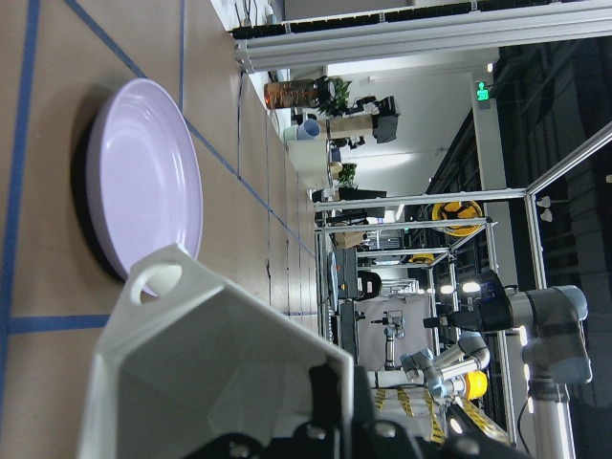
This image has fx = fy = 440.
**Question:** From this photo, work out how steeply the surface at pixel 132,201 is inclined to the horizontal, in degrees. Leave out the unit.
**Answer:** 1

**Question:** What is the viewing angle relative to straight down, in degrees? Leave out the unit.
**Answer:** 83

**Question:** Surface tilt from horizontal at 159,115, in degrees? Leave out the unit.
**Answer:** 35

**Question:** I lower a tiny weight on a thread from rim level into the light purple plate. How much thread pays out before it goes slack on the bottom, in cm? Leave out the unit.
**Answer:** 2.3

